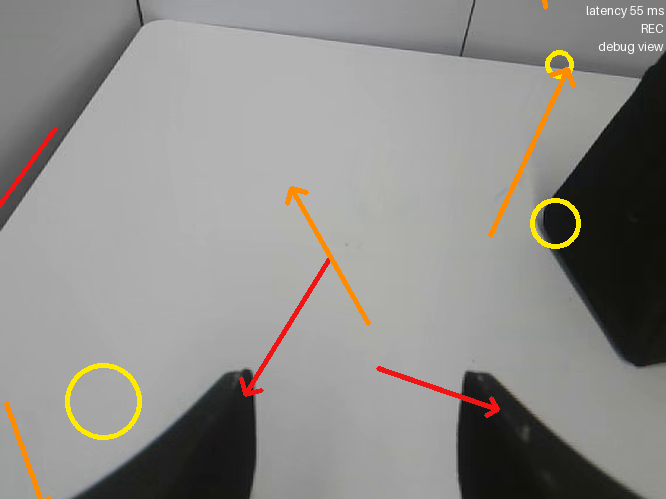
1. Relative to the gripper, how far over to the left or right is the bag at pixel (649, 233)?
20.5 cm to the right
